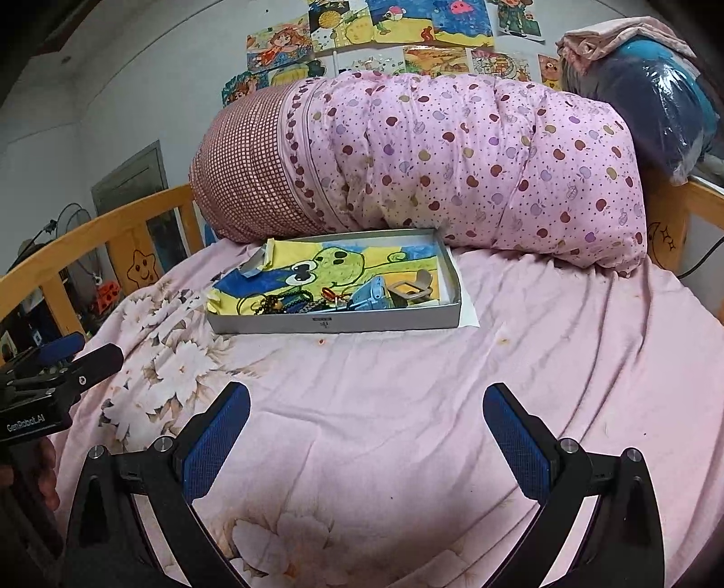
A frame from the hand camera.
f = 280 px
Find the tray and give the pixel. It may not be in the frame, in which case answer "N/A".
Answer: (340, 324)
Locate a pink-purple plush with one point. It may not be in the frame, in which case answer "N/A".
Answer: N/A
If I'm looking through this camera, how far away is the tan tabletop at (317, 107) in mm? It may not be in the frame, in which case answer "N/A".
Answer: N/A
